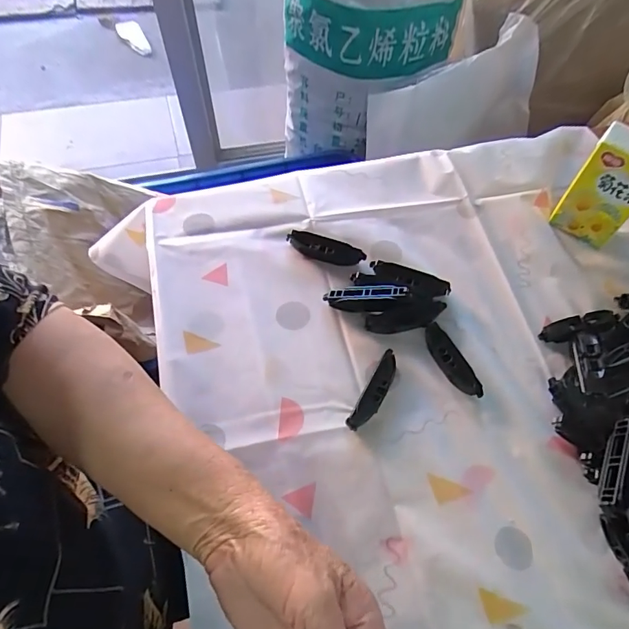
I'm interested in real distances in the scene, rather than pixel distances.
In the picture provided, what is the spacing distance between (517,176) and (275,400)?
15.01 inches

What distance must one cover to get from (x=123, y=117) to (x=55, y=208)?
0.824 metres

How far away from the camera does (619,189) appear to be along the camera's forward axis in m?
0.432

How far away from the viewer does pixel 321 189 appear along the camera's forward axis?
512mm

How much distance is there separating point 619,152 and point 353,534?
412 millimetres

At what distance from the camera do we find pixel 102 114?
1.451 m

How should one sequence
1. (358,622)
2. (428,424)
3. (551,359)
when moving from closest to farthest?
(358,622), (428,424), (551,359)

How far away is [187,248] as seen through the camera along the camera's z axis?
1.543 ft

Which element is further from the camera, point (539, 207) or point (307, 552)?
point (539, 207)

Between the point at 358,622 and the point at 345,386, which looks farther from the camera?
the point at 345,386

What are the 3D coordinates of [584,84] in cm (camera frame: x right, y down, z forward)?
(53.2, -44.8, 89.1)

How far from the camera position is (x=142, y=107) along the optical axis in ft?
4.712

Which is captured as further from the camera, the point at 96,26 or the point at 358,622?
the point at 96,26

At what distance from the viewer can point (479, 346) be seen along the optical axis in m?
0.416

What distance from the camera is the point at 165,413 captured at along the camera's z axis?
0.295 m

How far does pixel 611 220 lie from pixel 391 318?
25.6 centimetres

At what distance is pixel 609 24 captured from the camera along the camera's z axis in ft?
2.593

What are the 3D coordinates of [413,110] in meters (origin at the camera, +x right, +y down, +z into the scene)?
(0.190, -0.383, 0.879)

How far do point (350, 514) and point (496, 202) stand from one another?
0.379 metres

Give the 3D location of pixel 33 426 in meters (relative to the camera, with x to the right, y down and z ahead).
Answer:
(-0.182, 0.074, 0.299)

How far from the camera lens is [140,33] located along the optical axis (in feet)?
5.476

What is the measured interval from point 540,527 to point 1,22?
2152 millimetres

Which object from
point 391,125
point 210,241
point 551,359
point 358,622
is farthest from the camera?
point 391,125
